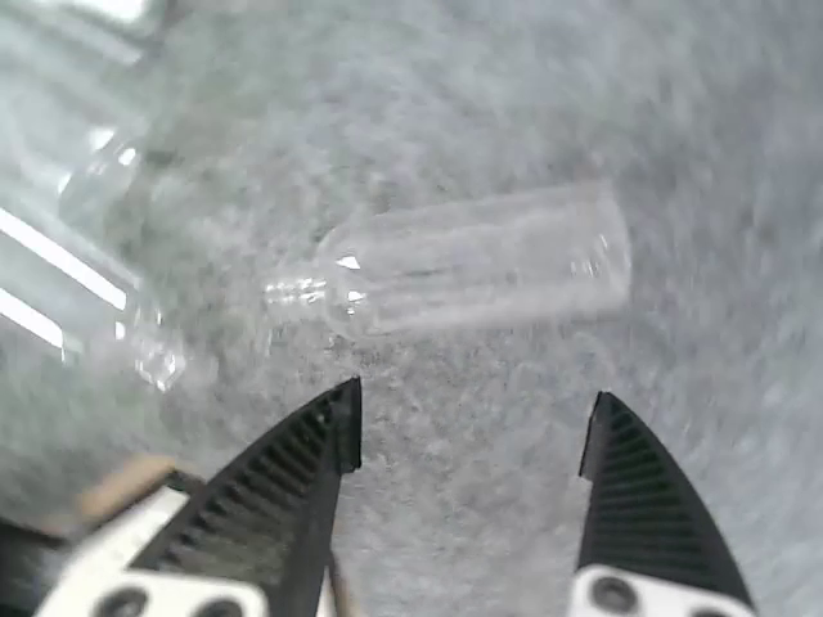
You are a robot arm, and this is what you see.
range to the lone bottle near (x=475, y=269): 21 cm
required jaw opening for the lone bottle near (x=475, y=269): 5 cm
